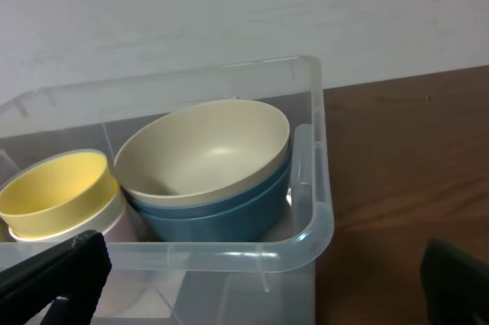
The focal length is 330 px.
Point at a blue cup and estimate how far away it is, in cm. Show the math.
Position in the image: (238, 224)
Endpoints: (161, 237), (285, 197)
Size in the image = √((285 - 161)² + (237 - 197)²) = 130 px
True size ≈ 11.1 cm
Distance from the camera = focal length × true size / size in the image = 330 × 11.1 / 130 = 28.2 cm
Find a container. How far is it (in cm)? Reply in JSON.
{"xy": [203, 264], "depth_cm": 14.1}
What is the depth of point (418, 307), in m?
0.234
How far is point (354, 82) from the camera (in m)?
0.599
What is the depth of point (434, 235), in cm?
28.3
